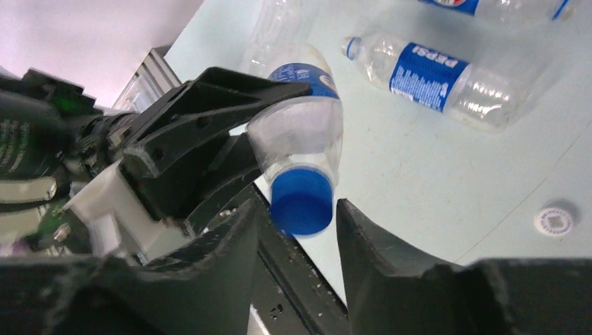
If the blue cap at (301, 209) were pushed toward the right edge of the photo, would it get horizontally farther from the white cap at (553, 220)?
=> no
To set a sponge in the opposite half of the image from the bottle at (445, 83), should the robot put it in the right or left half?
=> left
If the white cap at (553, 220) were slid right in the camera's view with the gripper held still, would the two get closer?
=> no
